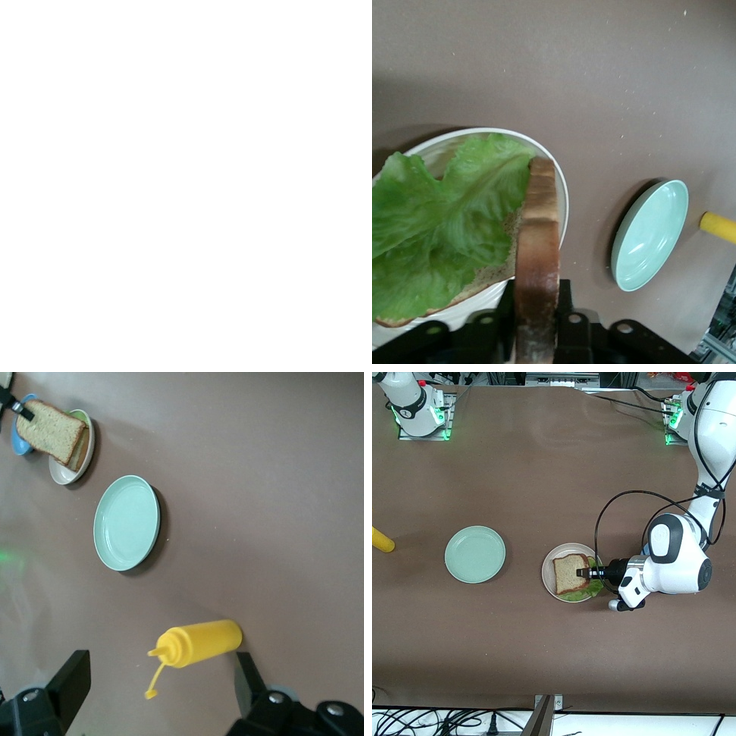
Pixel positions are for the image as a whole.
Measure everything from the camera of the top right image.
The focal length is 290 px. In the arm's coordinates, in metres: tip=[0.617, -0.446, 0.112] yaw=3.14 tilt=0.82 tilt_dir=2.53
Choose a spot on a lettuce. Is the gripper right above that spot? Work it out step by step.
Lettuce: pixel (425, 234)
Going straight down, the gripper lands at: (476, 236)
Gap right in the image ≈ -0.030 m
Gap up in the image ≈ 0.011 m
Image right, in the arm's axes = (cos(yaw), sin(yaw)) = (cos(3.14), sin(3.14)) = (-1.000, 0.002)
Image up, in the arm's axes = (-sin(yaw), cos(yaw)) = (-0.002, -1.000)
Move = gap right × image right + gap up × image up = -0.030 × (-1.000, 0.002) + 0.011 × (-0.002, -1.000) = (0.030, -0.011) m
Goal = tip + move = (0.617, -0.446) + (0.030, -0.011) = (0.647, -0.457) m
Distance to move = √(0.030² + (-0.011)²) = 0.032 m
Lined up (within 0.02 m)? 0.032 ≥ 0.02, so no
